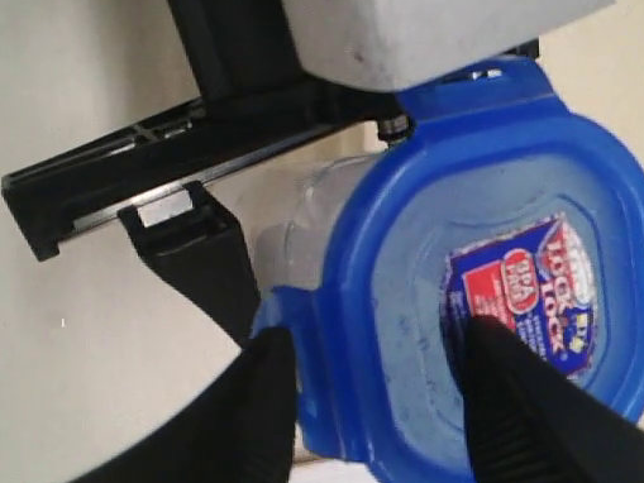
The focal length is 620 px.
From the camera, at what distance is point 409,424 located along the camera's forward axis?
115 millimetres

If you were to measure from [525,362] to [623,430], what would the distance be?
0.021 meters

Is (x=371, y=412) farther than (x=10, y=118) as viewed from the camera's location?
No

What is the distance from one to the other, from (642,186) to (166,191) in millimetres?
100

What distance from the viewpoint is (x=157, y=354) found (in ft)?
0.803

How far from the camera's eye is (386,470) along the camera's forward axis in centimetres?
11.3

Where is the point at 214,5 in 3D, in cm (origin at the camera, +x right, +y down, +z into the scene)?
(-2.1, -4.6, 12.1)

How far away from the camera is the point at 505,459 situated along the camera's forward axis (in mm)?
92

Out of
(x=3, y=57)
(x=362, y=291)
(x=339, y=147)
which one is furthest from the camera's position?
(x=339, y=147)

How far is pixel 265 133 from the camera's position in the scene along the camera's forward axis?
0.455 ft

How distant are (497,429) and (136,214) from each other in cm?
8.4

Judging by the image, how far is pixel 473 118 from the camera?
0.372 ft

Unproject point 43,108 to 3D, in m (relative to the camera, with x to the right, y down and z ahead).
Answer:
(-0.095, -0.046, 0.218)

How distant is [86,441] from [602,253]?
200mm

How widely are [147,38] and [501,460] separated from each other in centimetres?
18.9

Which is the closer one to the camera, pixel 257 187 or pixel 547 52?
pixel 257 187

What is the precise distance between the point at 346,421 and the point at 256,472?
0.028m

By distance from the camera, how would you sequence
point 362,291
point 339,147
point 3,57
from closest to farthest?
point 362,291
point 3,57
point 339,147

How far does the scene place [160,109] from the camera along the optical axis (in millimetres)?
229

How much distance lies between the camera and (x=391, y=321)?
0.364 ft

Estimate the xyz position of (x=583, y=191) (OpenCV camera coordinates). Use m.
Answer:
(0.053, -0.010, 0.123)

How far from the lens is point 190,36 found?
0.126m

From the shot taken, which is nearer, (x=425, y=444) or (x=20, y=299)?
(x=425, y=444)
